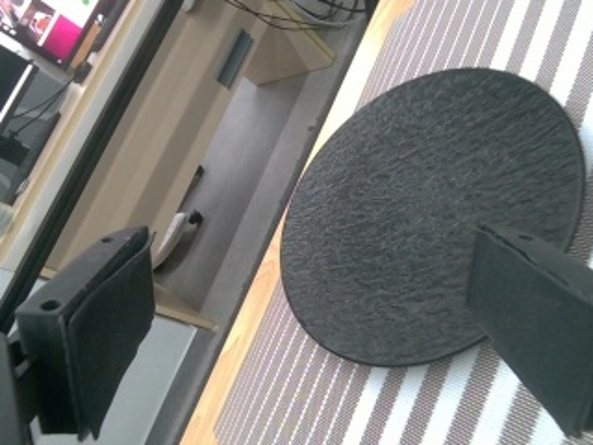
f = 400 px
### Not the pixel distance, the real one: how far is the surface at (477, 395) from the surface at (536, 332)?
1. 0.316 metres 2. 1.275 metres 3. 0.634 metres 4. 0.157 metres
4

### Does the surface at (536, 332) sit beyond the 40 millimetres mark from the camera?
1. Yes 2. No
1

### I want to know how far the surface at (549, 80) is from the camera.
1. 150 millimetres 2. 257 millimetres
2

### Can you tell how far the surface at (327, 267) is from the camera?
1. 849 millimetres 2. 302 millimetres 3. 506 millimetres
2

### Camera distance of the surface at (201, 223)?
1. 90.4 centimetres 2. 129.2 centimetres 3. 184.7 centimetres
3

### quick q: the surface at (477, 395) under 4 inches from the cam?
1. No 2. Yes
1

